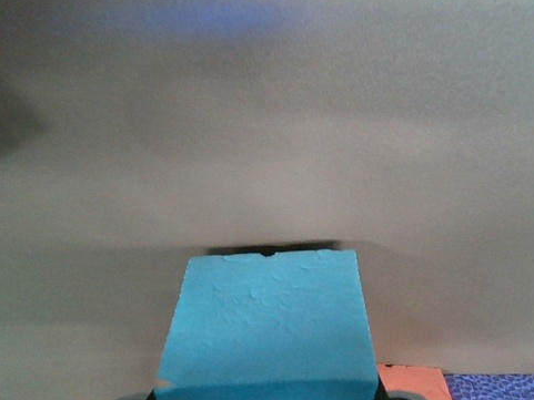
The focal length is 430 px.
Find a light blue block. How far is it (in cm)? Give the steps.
Pixel: (270, 372)
Edge pixels: (161, 363), (375, 359)
Size in the image = √((375 − 161)² + (363 − 359)²) = 214 px
Physical size ≈ 6.0 cm
Distance from the camera = focal length × physical size / size in the image = 430 × 6.0 / 214 = 12.1 cm
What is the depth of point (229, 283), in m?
0.148
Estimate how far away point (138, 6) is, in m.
0.126
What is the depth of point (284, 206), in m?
0.163
